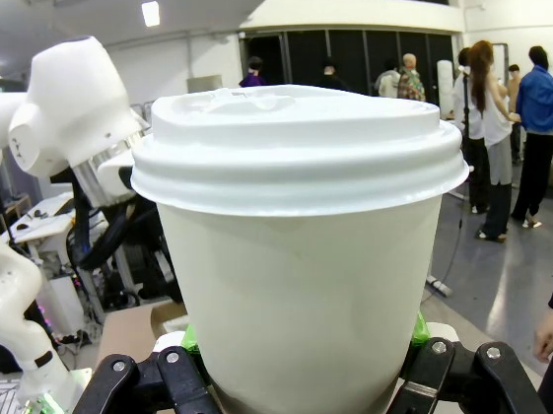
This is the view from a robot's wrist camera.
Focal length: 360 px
Q1. How far is point column 78, row 386 from me, looking through this camera? (Unit: meters) A rough figure will do.
A1. I'd say 0.8 m.

Q2. What's the camera's distance to point column 469, row 268? (Unit: meters) A rough figure will do.
A2. 2.4 m, roughly.

Q3. For this image, is point column 71, row 268 less than 1.4 m away from the camera? (yes/no)
A3. no

Q4. how far is it point column 78, row 386 to point column 2, row 384
(Unit: meters) A rough figure will do.
A4. 0.3 m or so.

